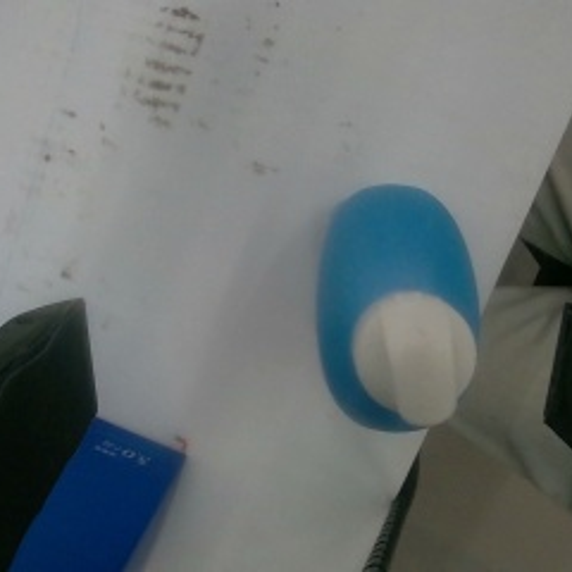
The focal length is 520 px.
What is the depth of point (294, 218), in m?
0.325
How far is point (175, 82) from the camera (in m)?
0.321
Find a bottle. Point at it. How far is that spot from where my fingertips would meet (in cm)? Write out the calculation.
Where the fingertips would meet: at (311, 320), depth ≈ 11.4 cm
Bottle: at (399, 313), depth ≈ 14.2 cm
Ahead = object depth - fingertip depth = 14.2 - 11.4 = 2.8 cm
Right of the fingertips ≈ 2.6 cm
Down from the fingertips ≈ 0.0 cm
Total distance = √(ahead² + right² + down²) = √(2.8² + 2.6² + 0.0²) = 3.8 cm
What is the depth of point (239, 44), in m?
0.315
